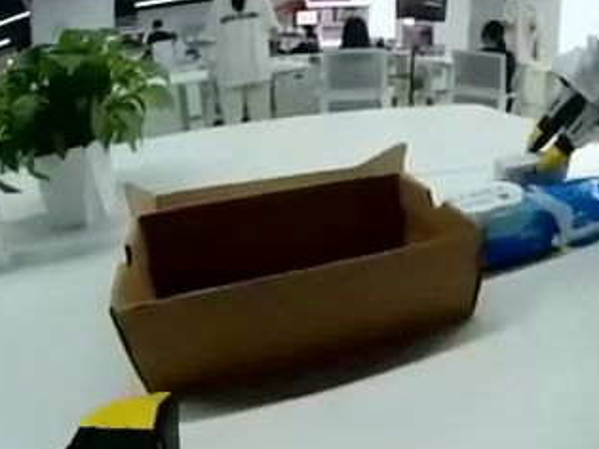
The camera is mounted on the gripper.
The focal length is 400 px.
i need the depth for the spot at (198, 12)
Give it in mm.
~6159 mm
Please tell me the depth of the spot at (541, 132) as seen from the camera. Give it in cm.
~47.5 cm
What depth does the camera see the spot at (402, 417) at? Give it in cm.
~25.1 cm
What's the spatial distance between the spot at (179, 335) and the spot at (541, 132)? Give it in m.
~0.508 m
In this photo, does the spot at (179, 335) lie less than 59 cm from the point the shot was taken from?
yes
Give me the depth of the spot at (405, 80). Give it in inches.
~160.2 in
